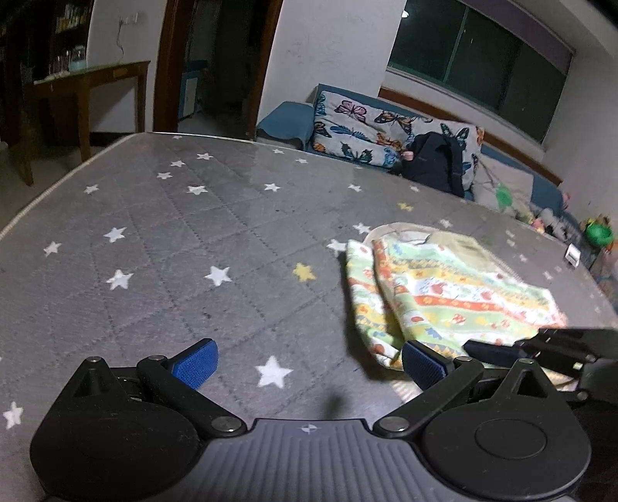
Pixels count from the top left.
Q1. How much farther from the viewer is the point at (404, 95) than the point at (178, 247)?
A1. 1.31 meters

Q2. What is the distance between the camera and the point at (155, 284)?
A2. 0.20 meters

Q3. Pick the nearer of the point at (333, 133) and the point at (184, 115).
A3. the point at (333, 133)

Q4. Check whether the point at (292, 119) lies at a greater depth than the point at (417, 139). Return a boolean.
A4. false

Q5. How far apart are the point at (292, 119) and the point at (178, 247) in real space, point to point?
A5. 1.10 meters

